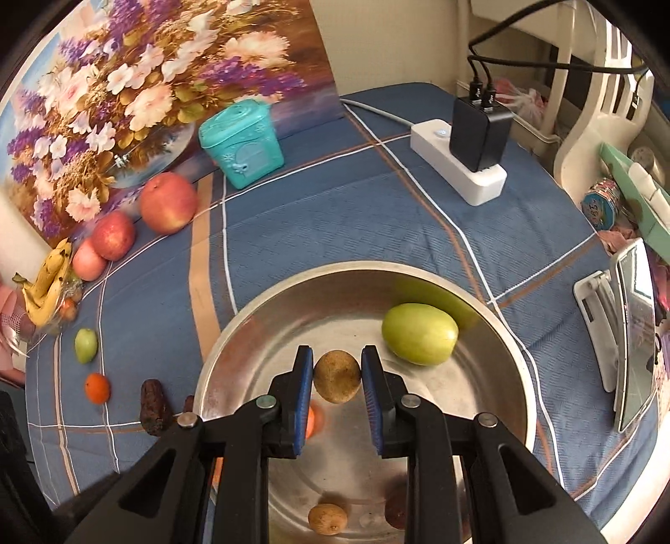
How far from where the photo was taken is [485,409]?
0.469ft

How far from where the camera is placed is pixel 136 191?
0.29 metres

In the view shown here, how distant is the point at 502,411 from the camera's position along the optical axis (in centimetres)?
13.2

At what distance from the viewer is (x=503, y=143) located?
6.51 inches

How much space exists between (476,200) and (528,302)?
108 mm

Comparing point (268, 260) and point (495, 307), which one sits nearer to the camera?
point (495, 307)

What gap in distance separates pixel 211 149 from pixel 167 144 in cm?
12.0

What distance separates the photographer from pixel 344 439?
0.16 meters

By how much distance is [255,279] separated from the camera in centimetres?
21.8

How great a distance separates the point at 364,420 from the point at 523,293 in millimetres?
163

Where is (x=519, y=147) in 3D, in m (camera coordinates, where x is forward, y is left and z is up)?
(0.241, -0.249, 0.188)

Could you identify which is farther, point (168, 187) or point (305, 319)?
point (168, 187)

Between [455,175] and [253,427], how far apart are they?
0.26m

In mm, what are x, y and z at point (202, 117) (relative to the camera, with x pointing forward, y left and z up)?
(253, 175, 227)

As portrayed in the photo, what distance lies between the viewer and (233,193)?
0.28 metres

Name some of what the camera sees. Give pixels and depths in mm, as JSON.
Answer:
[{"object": "bowl", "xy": [218, 364], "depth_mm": 169}, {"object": "pale green fruit", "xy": [420, 333], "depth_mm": 147}, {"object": "small brown fruit", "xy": [337, 376], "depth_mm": 122}]

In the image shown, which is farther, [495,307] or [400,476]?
[495,307]

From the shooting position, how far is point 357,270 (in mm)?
177
